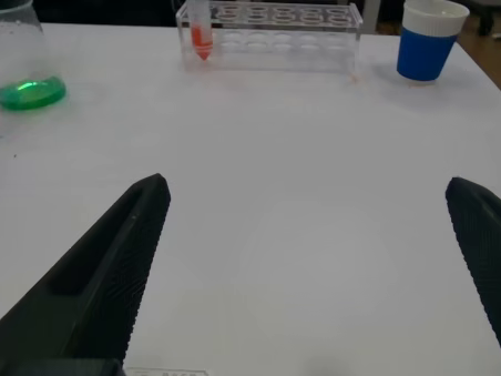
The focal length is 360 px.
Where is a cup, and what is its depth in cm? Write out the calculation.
Position in the image: (435, 17)
Edge pixels: (401, 36), (452, 43)
Size in pixels = sqrt((452 - 401)^2 + (43 - 36)^2) = 51 px
Physical size: about 6.2 cm
Distance = focal length * physical size / size in pixels = 360 * 6.2 / 51 = 43.8 cm
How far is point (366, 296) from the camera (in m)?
0.26
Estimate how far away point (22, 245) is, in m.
0.28
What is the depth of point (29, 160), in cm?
35.6
